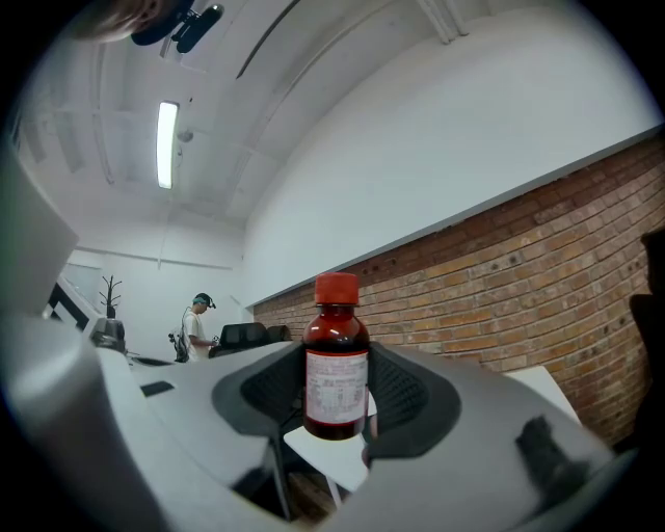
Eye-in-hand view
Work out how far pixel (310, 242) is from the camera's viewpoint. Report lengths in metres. Approx. 1.169 meters.
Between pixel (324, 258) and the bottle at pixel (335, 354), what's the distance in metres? Approx. 0.944 meters.
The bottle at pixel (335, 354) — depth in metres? Approx. 0.094 meters.
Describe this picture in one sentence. A gripper holds a small brown bottle with a red cap in a white room with a brick wall on the right and a person standing in the background.
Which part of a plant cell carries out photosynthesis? The chloroplast
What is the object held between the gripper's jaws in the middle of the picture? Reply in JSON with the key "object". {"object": "bottle"}
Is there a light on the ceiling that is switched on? Yes, it's on.
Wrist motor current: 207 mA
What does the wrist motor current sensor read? 207 mA
